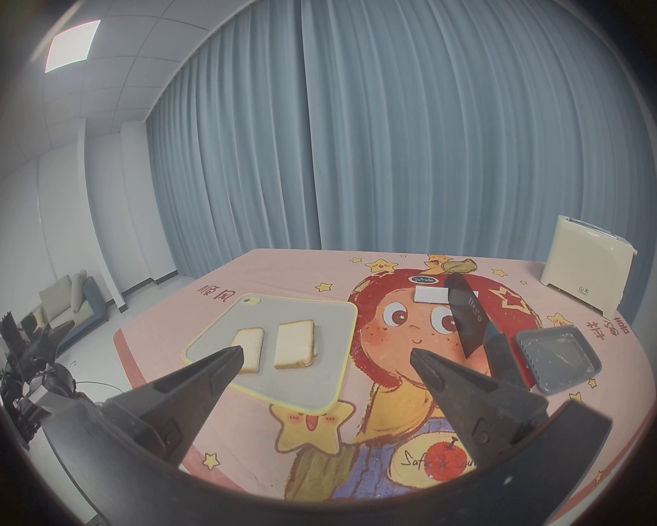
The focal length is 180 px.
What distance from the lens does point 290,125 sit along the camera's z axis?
0.903 m

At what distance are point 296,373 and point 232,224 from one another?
1.601 metres

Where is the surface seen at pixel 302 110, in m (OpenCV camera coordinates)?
(-0.153, -0.896, 0.836)

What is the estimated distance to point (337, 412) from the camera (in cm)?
14.9

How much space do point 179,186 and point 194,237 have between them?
659 millimetres

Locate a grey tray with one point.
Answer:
[557, 358]

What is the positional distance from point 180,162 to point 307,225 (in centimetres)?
181.1

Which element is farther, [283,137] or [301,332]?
[283,137]

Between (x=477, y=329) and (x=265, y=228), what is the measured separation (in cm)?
138.9

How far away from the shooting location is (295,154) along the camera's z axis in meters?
0.958

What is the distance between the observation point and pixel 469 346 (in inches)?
6.82

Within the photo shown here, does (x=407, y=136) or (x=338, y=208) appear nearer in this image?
(x=407, y=136)

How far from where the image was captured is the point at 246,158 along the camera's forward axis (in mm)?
1173

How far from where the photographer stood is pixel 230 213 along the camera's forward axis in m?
1.429

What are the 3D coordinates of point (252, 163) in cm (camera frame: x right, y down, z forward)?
(-56.5, -74.0, 115.4)

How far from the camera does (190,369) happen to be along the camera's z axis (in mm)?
56

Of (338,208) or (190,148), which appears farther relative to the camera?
(190,148)

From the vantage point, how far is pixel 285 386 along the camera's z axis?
178 mm
